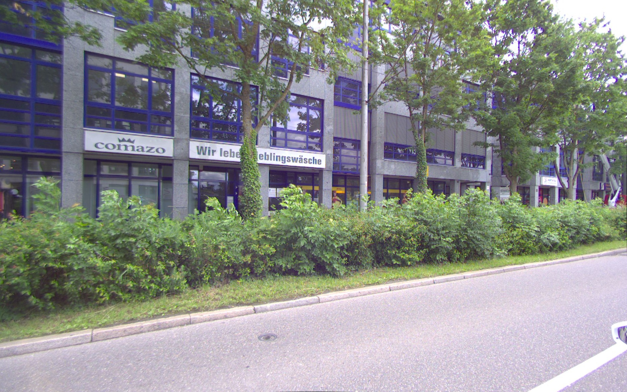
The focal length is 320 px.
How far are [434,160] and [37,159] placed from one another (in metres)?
21.9

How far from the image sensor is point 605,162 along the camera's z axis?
33.8 m

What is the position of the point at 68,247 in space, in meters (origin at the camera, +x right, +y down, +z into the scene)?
(-3.06, 0.58, 3.98)

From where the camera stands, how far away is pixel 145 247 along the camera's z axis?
4601 mm

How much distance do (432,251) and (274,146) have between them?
34.1 ft

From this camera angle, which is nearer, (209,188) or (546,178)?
(209,188)

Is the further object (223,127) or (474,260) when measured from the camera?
(223,127)

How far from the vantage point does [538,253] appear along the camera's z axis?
9.23 metres

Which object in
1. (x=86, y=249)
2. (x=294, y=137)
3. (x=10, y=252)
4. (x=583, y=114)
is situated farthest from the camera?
(x=583, y=114)

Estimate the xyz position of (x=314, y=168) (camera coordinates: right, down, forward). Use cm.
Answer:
(-5, -163, 1830)

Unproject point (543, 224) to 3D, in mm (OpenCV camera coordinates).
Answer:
(7056, 769, 9962)

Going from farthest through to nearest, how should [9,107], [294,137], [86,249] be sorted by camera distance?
[294,137], [9,107], [86,249]

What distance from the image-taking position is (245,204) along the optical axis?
36.1 ft

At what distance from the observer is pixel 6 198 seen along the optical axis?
41.5ft

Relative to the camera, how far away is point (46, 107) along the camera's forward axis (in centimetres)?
1199

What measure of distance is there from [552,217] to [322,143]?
10.7 metres

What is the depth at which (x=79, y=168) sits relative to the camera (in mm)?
14282

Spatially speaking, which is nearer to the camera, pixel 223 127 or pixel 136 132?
pixel 136 132

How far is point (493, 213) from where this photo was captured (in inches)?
377

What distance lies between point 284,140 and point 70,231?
1277 cm

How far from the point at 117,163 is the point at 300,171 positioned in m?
9.61

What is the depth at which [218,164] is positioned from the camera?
17242mm

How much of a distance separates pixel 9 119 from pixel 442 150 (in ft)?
74.9
